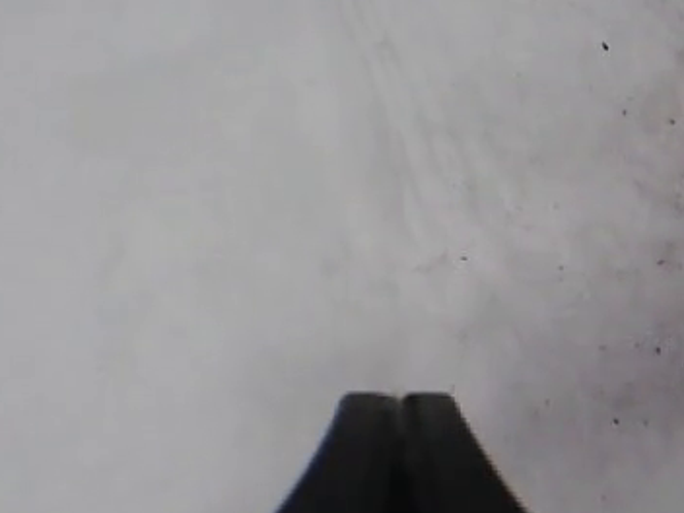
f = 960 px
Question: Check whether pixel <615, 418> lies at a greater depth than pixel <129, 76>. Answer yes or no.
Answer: No.

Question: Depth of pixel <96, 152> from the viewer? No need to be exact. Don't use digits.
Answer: Three hundred fifteen millimetres.

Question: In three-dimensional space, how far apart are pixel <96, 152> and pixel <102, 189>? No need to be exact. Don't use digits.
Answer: Thirteen millimetres.

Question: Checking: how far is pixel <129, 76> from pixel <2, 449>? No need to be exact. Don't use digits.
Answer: One hundred twenty-four millimetres.

